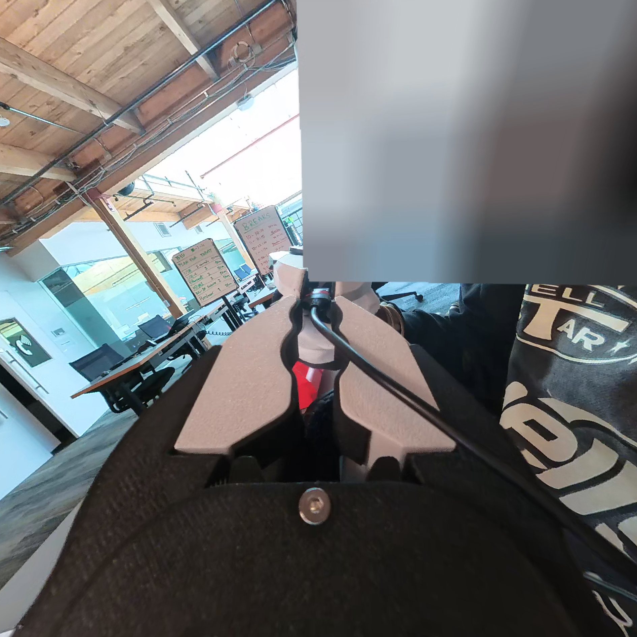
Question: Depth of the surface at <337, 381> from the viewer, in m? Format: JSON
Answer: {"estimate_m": 0.080}

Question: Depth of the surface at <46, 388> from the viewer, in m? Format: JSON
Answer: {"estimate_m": 3.928}

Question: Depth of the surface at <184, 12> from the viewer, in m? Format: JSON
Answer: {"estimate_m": 2.796}

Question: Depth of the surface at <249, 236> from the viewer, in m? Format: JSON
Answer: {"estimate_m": 1.494}

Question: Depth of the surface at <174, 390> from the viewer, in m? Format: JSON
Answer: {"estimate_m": 0.077}

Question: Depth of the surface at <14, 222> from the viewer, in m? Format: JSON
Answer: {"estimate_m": 4.116}

